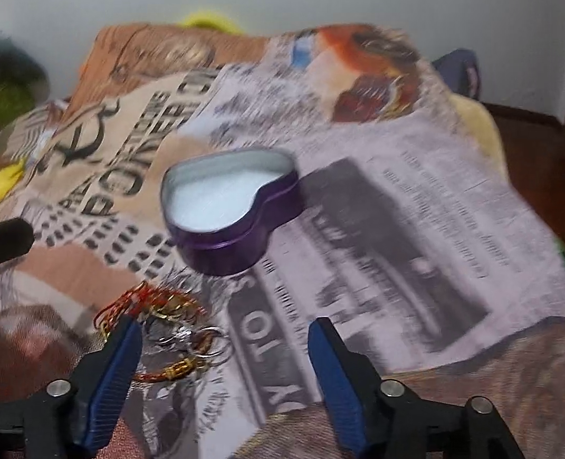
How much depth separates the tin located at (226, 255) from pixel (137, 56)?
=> 357 millimeters
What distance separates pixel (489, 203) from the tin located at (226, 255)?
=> 212 millimeters
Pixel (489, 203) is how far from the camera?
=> 228 millimeters
